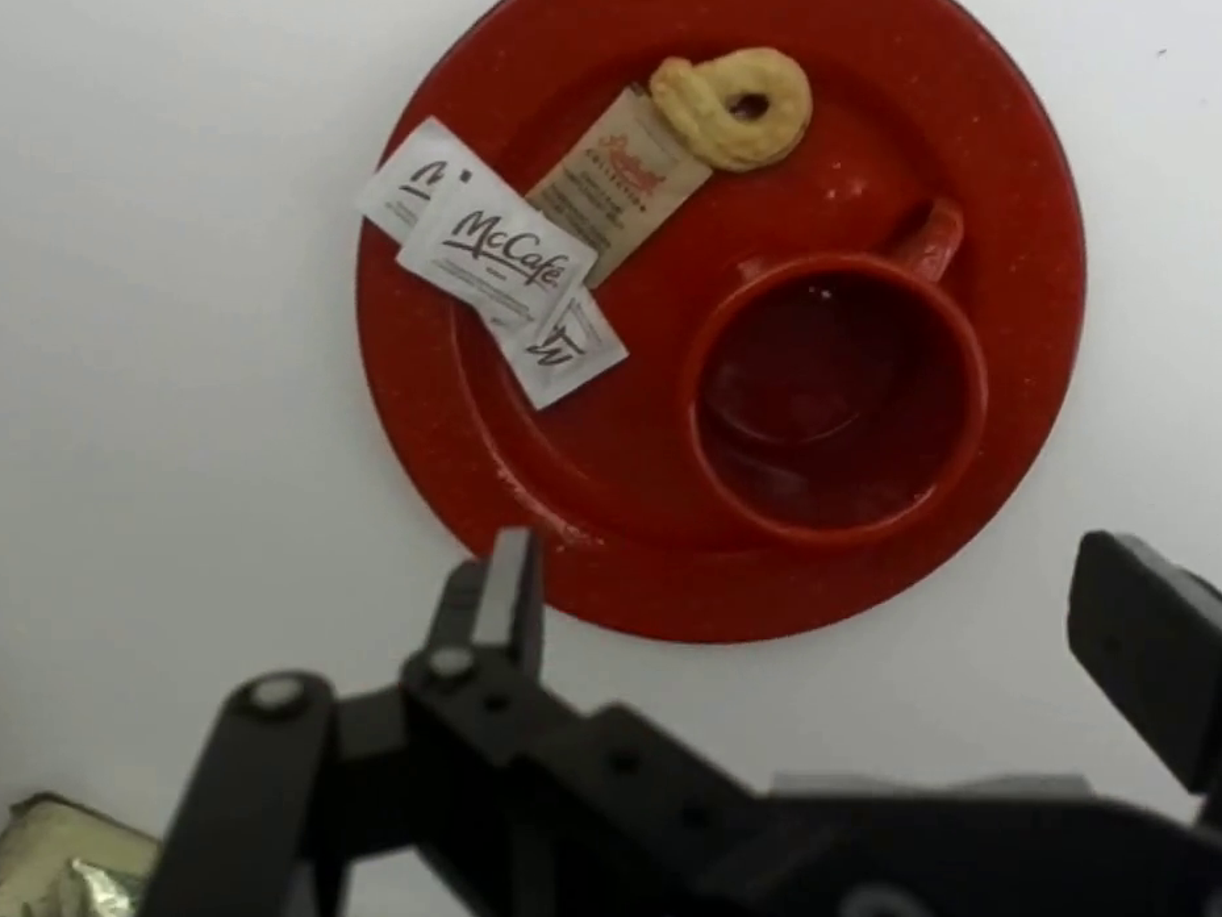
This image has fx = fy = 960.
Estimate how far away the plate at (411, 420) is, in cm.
34.6
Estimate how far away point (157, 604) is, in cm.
42.2
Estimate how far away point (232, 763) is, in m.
0.094
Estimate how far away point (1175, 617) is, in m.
0.135
